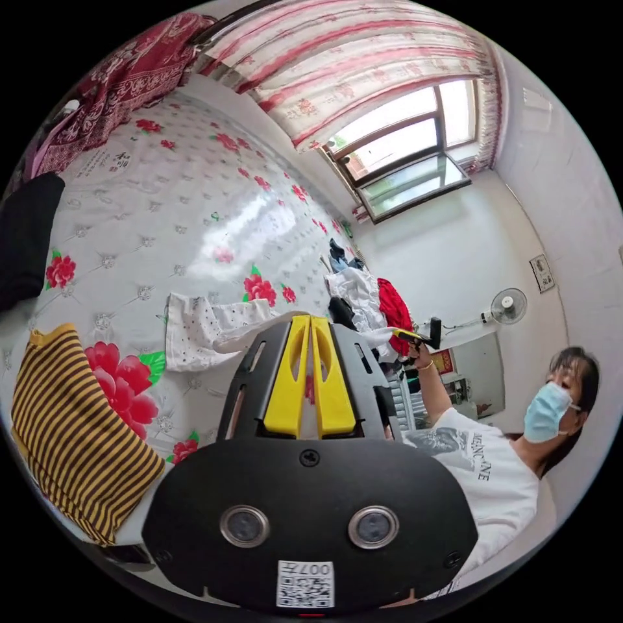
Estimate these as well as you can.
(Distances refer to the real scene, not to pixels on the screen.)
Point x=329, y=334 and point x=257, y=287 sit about 51.2 centimetres from each other.
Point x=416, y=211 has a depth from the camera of 182.1 centimetres.
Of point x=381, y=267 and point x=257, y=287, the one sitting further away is point x=381, y=267.
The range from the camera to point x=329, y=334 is 10.7 centimetres.
